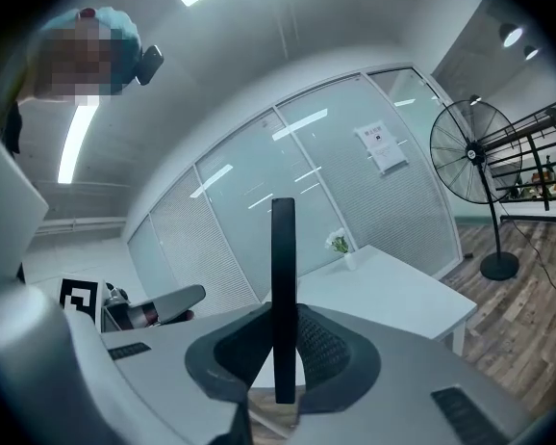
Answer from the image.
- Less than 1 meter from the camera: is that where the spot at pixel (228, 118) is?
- Nope.
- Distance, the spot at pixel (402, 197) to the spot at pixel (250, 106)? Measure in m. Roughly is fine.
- 1.8 meters.
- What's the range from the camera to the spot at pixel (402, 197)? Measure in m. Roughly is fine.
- 1.0 meters.
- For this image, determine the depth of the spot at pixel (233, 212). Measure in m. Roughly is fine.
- 1.4 meters.
